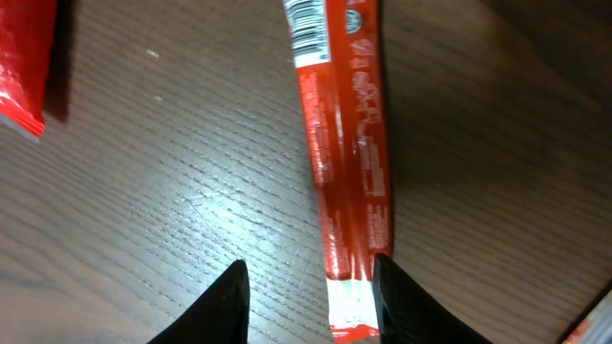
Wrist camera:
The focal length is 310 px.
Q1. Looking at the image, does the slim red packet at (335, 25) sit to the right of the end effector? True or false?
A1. True.

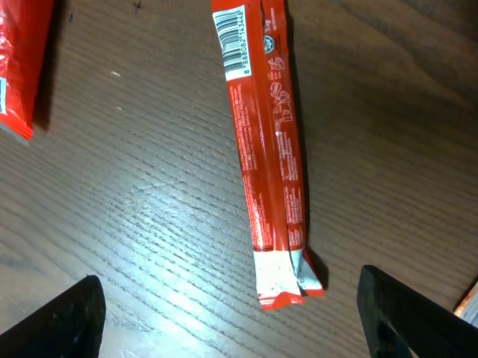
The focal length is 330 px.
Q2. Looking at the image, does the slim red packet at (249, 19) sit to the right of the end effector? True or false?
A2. True.

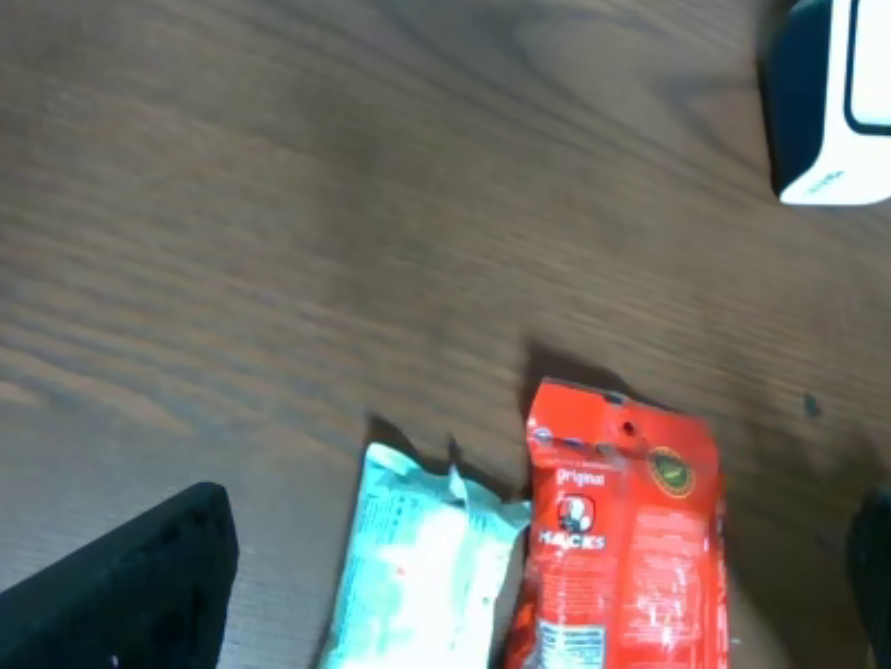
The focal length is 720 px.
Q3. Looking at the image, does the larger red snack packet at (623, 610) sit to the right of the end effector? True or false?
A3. True.

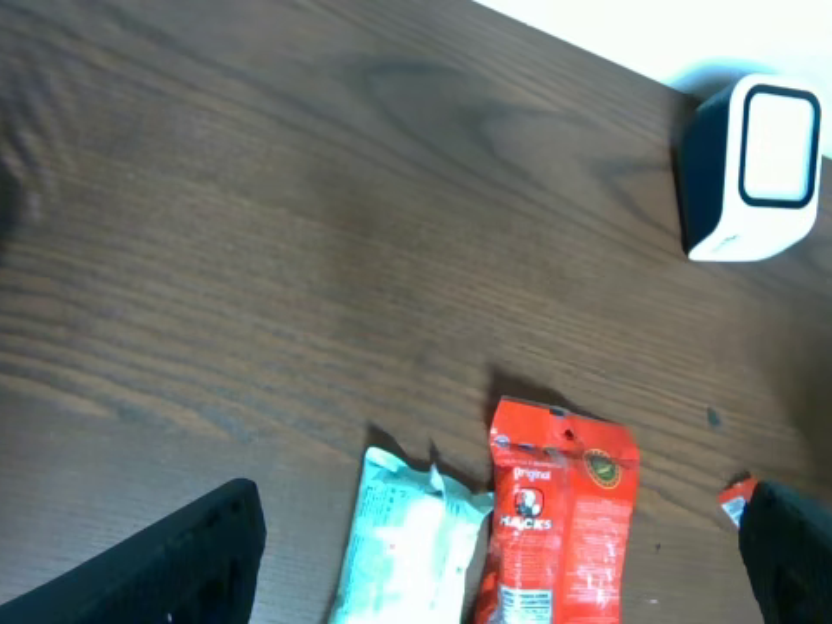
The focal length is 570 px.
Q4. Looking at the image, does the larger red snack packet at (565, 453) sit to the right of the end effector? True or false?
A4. True.

